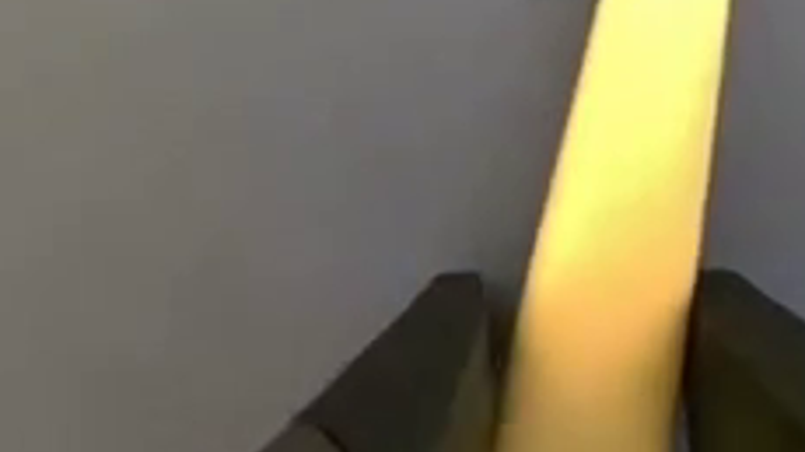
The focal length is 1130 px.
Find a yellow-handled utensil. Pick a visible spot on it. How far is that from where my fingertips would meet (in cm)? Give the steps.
Where the fingertips would meet: at (588, 351), depth ≈ 10.9 cm
Yellow-handled utensil: at (638, 92), depth ≈ 10.0 cm
Forward = object depth - fingertip depth = 10.0 - 10.9 = -0.9 cm
Right of the fingertips ≈ 0.4 cm
Down from the fingertips ≈ -2.4 cm
Distance = √(forward² + right² + down²) = √((-0.9)² + 0.4² + (-2.4)²) = 2.6 cm
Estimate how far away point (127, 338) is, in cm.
10.7
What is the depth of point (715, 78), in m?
0.10
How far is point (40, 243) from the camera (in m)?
0.11
